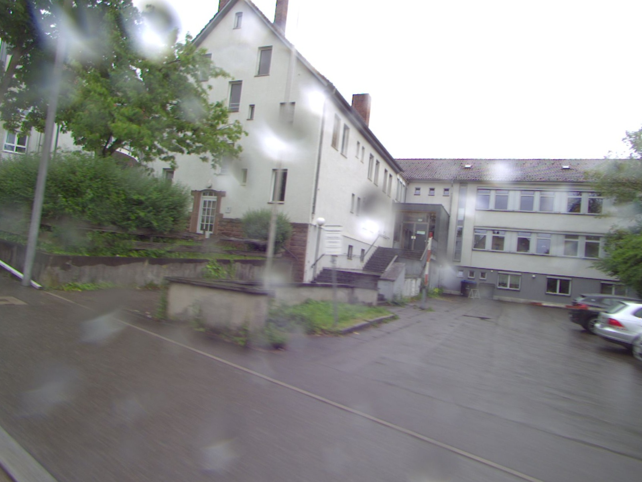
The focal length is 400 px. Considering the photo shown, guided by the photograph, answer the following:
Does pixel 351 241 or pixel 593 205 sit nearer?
pixel 351 241

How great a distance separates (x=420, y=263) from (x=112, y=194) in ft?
59.8

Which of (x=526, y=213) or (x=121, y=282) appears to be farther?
(x=526, y=213)

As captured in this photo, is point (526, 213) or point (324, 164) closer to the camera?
point (324, 164)

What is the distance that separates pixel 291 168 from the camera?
19376 millimetres

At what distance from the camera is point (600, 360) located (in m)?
9.30

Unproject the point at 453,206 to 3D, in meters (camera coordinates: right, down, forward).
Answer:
(11.65, -2.93, 34.13)

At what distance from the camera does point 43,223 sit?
9.69m

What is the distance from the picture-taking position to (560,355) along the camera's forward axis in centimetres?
922

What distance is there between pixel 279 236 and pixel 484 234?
22.7 m

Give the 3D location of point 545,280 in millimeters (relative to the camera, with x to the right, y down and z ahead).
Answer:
(17982, 3071, 30513)

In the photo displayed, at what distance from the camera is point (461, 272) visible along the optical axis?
38193 mm

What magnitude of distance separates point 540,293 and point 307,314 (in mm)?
28761

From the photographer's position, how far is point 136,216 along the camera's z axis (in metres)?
10.3

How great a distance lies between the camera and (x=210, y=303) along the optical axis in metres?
6.77

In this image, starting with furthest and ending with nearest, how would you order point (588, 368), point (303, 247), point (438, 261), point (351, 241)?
point (438, 261) → point (351, 241) → point (303, 247) → point (588, 368)

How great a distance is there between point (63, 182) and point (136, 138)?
231 centimetres

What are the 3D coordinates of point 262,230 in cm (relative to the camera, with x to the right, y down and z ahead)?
(-237, -40, 1652)

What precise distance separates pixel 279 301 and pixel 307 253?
873 cm

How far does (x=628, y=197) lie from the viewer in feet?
73.7

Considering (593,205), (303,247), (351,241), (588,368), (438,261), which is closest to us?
(588,368)

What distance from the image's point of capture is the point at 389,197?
30351 millimetres

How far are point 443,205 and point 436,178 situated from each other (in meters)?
2.38
